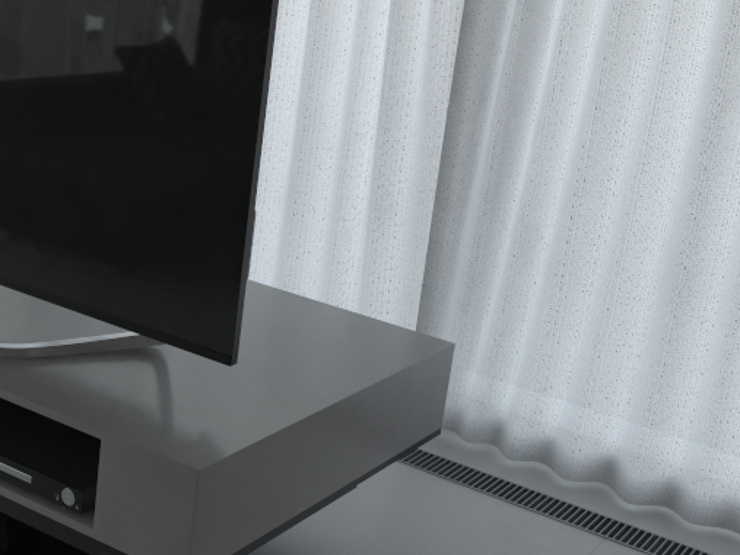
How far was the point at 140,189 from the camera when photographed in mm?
2149

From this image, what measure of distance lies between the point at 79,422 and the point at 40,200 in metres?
0.46

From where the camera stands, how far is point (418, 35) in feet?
11.1

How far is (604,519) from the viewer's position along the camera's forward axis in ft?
10.3

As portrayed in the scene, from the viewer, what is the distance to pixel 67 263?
226cm

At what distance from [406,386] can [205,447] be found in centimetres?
60

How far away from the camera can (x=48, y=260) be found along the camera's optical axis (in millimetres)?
2283

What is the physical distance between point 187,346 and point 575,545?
4.09ft

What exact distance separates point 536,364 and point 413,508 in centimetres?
51

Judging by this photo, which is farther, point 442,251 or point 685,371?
point 442,251

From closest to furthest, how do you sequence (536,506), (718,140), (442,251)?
1. (718,140)
2. (536,506)
3. (442,251)

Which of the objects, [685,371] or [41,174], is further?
[685,371]

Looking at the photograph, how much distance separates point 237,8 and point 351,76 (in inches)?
58.1

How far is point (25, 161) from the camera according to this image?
2.27 metres

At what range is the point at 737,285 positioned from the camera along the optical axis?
119 inches

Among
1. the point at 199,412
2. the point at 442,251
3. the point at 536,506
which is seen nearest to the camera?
the point at 199,412

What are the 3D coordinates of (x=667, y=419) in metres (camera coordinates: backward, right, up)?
(-3.16, 0.72, -0.34)

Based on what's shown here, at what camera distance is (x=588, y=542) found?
9.90ft

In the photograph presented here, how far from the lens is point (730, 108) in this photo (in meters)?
2.95

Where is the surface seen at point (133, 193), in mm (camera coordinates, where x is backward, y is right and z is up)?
(-2158, -400, 142)

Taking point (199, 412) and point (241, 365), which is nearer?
point (199, 412)

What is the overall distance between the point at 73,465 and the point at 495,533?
1181 mm

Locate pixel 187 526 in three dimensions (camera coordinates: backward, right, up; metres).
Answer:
(-1.95, -0.28, -0.38)
